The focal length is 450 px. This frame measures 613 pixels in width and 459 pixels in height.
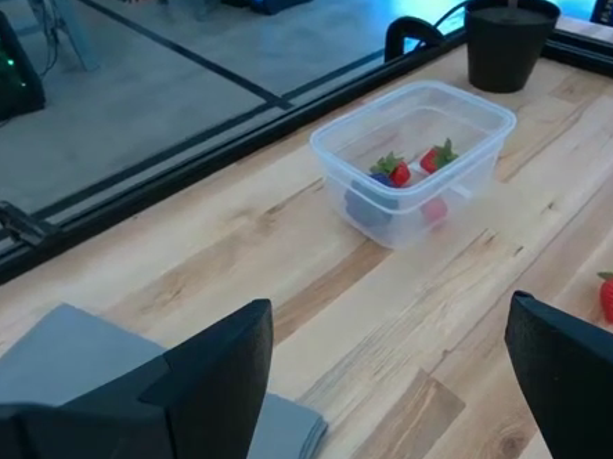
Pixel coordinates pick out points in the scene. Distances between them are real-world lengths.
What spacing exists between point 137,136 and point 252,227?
2.042m

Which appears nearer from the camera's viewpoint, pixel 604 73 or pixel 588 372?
pixel 588 372

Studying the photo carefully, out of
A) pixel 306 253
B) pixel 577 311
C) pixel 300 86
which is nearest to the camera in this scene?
pixel 577 311

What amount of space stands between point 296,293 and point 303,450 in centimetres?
13.5

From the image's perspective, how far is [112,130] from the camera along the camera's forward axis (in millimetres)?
2337

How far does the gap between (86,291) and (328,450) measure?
251 mm

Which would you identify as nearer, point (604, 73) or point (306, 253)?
point (306, 253)

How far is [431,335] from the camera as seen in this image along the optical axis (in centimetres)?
34.0

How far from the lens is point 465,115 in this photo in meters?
0.438

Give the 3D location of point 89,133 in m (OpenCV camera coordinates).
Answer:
(-1.075, -0.478, 2.327)

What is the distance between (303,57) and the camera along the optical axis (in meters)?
2.841

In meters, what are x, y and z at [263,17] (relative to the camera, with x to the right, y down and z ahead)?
(-0.312, -1.579, 3.388)

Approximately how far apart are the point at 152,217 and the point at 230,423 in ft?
1.356

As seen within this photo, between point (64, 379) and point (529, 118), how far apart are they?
1.851 ft

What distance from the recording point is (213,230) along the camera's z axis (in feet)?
1.468

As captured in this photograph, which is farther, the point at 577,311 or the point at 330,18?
the point at 330,18

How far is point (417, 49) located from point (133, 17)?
11.246ft

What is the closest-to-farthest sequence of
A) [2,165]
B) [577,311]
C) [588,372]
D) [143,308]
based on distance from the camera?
[588,372], [577,311], [143,308], [2,165]

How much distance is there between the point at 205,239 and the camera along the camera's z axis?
437 millimetres

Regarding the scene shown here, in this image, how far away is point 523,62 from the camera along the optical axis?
568 mm

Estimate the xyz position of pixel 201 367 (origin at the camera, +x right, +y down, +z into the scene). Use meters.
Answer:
(-0.016, 0.022, 0.071)

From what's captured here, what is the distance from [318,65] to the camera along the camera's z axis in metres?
2.748

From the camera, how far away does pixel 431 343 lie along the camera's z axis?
335 millimetres
